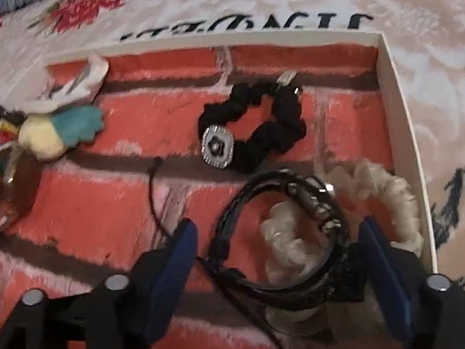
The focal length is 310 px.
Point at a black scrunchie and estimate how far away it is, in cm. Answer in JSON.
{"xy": [279, 134], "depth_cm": 16.9}
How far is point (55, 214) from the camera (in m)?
0.160
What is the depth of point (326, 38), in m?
0.213
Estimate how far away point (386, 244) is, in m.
0.095
